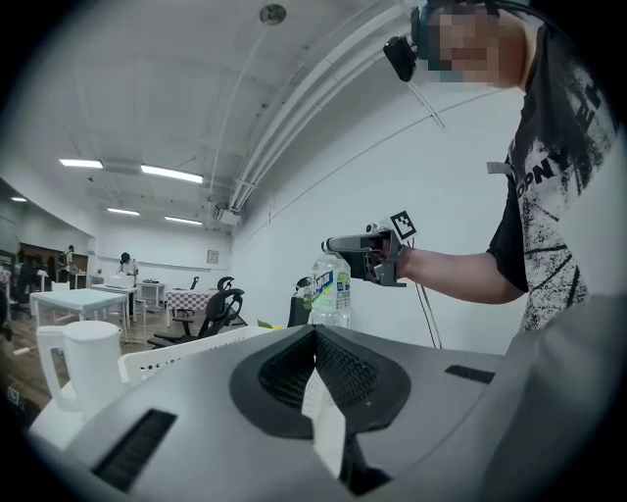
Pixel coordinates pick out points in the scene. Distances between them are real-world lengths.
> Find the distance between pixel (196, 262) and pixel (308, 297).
603 cm
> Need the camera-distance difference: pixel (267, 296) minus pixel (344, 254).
202 cm
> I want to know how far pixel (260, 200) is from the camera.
314 cm
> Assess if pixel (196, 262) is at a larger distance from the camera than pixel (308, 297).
Yes
